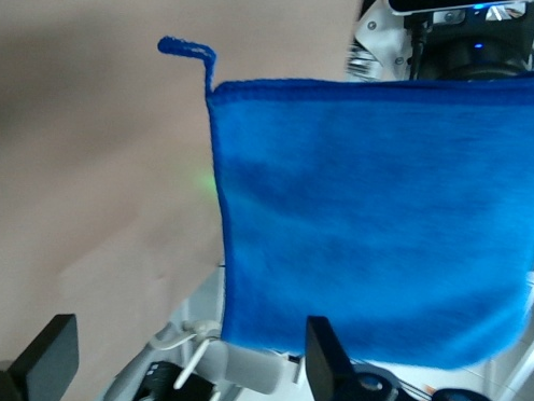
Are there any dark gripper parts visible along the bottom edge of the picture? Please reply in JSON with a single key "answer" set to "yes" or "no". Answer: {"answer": "yes"}
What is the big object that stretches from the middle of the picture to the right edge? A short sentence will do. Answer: It is a blue cloth, like a small towel, with a loop at its top left corner.
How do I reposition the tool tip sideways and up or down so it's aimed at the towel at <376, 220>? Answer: 88 millimeters right and 42 millimeters up in the gripper's frame.
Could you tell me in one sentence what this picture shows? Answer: A blue cloth fills much of the view in front of a plain beige surface, with dark gripper jaws at the bottom edge and parts of some equipment behind it.
